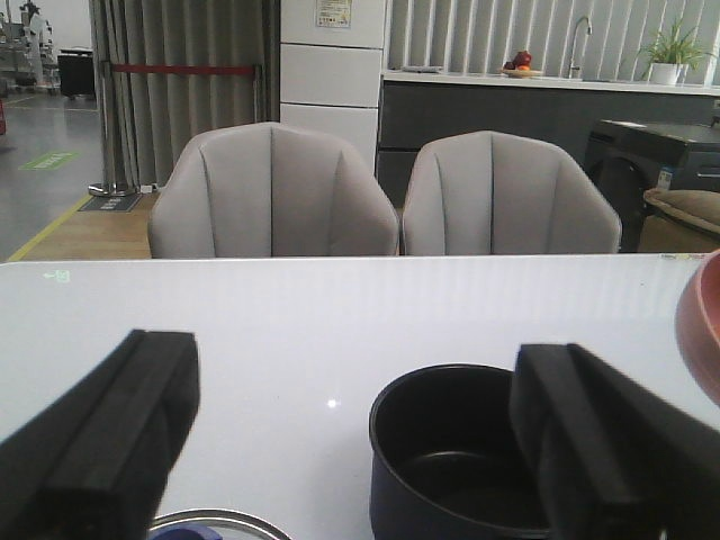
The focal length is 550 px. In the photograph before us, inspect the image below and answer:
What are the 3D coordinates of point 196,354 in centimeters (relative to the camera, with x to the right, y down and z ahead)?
(-3.2, 2.1, 10.6)

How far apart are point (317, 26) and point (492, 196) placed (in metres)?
2.207

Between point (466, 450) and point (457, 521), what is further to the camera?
point (466, 450)

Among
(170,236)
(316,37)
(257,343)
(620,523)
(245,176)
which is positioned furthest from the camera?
(316,37)

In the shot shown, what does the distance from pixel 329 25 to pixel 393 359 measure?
2824 mm

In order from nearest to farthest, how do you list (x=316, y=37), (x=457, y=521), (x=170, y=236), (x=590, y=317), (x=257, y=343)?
(x=457, y=521) → (x=257, y=343) → (x=590, y=317) → (x=170, y=236) → (x=316, y=37)

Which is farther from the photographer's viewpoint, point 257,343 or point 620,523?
point 257,343

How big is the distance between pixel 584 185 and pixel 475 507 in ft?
3.077

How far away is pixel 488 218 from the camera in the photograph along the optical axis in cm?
127.2

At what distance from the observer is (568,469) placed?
8.5 centimetres

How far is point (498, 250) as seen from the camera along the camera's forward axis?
128.0cm

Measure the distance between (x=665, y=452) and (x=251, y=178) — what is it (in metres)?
1.125

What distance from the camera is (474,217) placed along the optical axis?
1253 mm

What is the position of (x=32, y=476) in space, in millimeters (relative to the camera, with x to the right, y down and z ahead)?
(-41, 29, 70)

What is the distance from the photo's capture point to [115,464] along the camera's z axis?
74mm

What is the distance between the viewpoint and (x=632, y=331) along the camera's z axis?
733 millimetres

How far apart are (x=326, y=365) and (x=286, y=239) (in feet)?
1.986

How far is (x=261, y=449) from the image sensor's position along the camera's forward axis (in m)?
0.481

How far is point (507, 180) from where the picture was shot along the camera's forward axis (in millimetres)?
1261

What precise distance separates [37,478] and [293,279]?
760 mm

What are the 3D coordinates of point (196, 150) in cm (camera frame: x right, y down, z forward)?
(-33.0, -19.0, 111.0)

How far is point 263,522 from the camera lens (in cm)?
40.0

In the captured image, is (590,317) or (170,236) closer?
(590,317)
